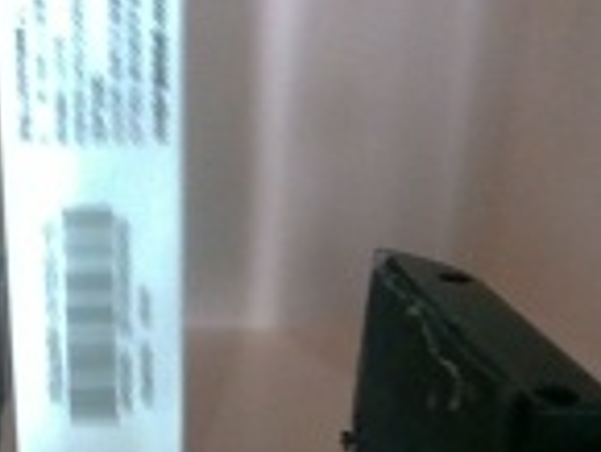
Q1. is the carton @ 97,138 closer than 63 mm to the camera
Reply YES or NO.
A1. NO

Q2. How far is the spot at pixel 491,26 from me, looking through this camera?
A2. The spot at pixel 491,26 sits about 9.8 in away.

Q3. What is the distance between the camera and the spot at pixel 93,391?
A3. The depth is 5.7 in.

